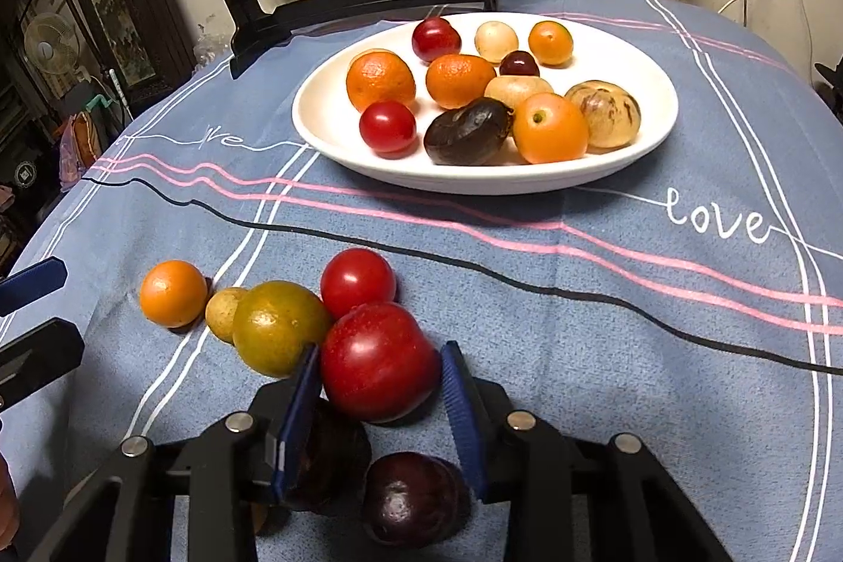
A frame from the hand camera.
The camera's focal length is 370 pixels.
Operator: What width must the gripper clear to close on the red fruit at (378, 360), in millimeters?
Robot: 36 millimeters
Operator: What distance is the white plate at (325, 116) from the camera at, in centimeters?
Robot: 23.0 centimeters
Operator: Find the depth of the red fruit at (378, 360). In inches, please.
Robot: 4.1 inches
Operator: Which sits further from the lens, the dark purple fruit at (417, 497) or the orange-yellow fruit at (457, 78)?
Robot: The orange-yellow fruit
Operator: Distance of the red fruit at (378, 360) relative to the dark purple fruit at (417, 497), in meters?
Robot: 0.042 meters
